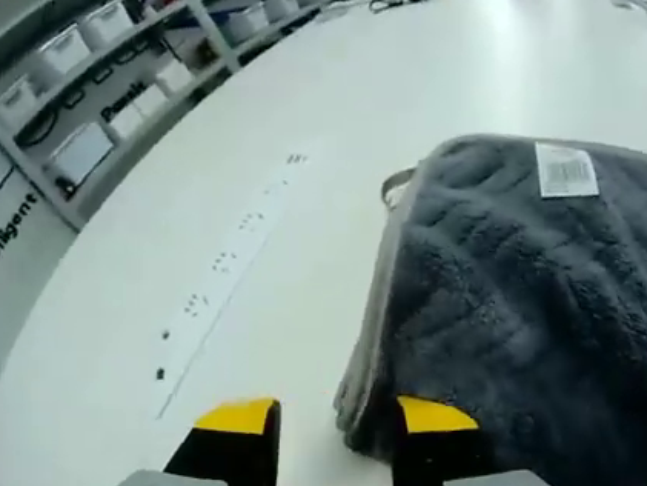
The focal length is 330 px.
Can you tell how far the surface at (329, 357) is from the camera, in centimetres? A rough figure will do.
16 centimetres

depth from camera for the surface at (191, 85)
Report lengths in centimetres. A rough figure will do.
193 centimetres

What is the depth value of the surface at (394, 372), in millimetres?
109 millimetres

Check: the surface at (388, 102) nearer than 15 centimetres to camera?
nope

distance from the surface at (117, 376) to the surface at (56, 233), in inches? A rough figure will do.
87 inches

